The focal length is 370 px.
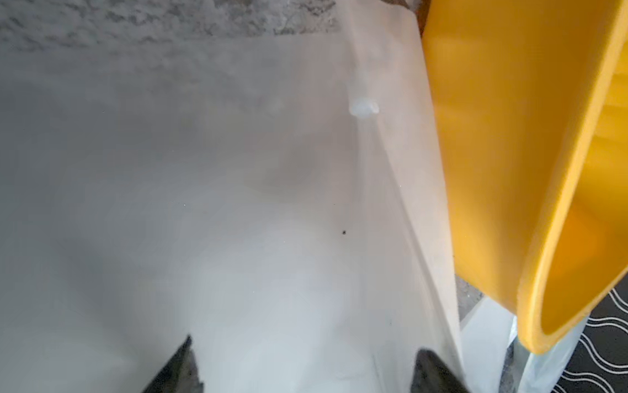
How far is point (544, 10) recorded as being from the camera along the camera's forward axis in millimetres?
101

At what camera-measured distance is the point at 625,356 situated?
54.3cm

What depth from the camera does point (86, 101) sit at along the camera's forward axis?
0.083 m

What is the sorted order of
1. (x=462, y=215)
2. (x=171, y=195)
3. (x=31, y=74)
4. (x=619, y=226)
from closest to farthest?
(x=31, y=74), (x=171, y=195), (x=462, y=215), (x=619, y=226)

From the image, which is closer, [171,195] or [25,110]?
[25,110]

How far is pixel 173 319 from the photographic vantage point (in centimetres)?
11.9

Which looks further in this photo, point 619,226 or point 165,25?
point 619,226

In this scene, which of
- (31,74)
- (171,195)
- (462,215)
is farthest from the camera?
(462,215)

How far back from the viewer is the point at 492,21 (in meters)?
0.115

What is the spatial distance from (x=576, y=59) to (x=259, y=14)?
0.280ft

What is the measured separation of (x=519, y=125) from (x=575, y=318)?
0.337 ft

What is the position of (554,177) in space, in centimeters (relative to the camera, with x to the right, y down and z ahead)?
(6.4, -0.5, 9.9)

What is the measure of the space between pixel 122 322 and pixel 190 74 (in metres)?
0.069

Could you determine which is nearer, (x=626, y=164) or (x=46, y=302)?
(x=46, y=302)

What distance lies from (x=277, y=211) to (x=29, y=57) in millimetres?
81

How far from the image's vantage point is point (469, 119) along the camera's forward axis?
124 millimetres

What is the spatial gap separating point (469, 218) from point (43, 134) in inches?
4.85

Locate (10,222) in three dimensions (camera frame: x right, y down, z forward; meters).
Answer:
(-0.068, 0.005, 0.082)

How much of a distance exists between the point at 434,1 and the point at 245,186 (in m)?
0.098

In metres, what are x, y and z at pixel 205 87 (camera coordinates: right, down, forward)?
(-0.030, -0.029, 0.100)

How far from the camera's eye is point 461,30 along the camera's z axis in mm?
126

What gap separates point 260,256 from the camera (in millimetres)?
134

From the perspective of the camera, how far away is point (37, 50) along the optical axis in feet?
0.243
